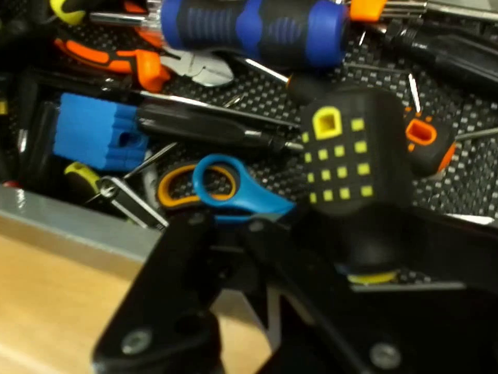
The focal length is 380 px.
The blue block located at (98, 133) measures 5 cm across.
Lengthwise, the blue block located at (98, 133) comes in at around 7 cm.
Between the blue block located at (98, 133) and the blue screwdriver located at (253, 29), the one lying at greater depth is the blue block.
